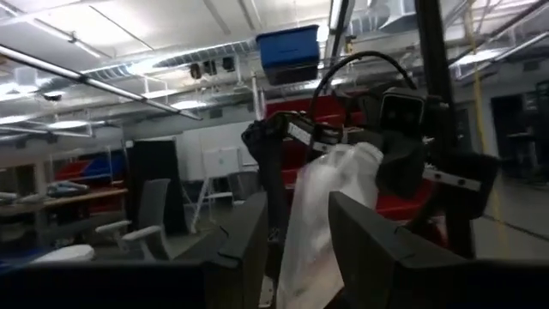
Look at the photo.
1. Which is nearest the camera out of the point at (27, 241) and the point at (181, 48)? Reply in plain English.
It's the point at (27, 241).
2. Tell me the distance from the camera to the point at (239, 37). Reply in plain English.
The depth is 3.87 m.
3. How far off is the point at (244, 49) from whoever took this picture? Reply in plain English.
Roughly 4.04 m.
